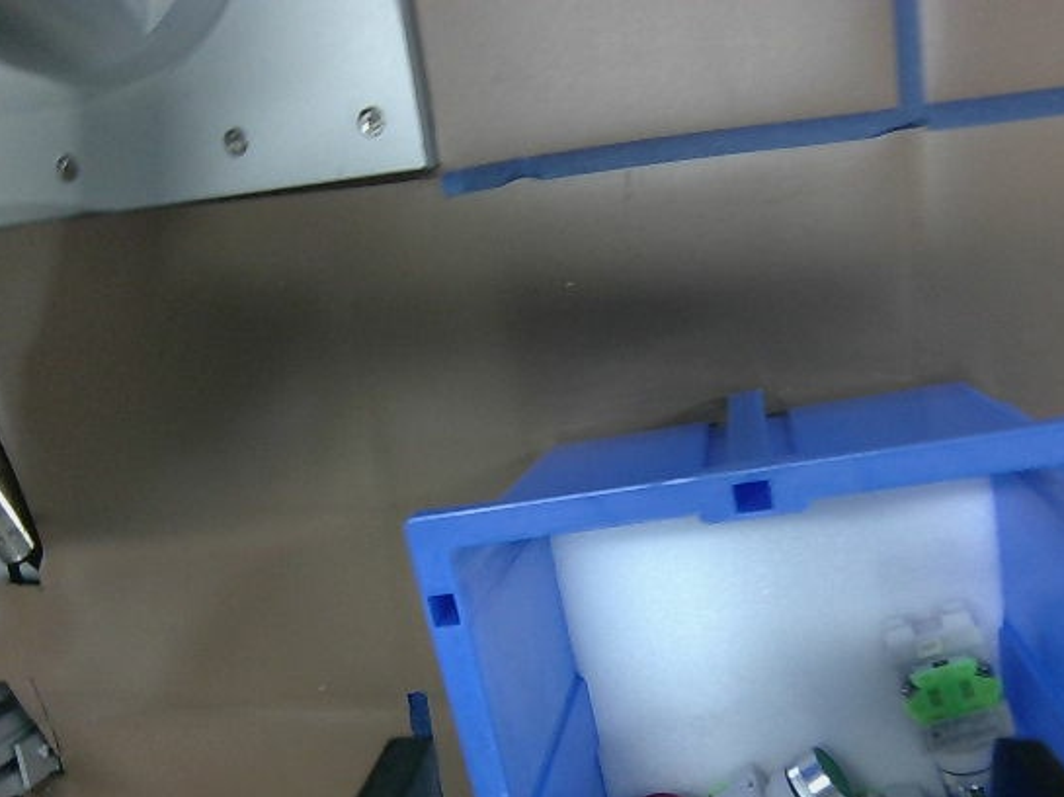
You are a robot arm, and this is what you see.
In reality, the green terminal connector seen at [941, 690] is 2.3 centimetres wide.
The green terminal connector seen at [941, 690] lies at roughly 34.0 centimetres from the camera.
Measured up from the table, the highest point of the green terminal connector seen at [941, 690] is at 5.5 centimetres.
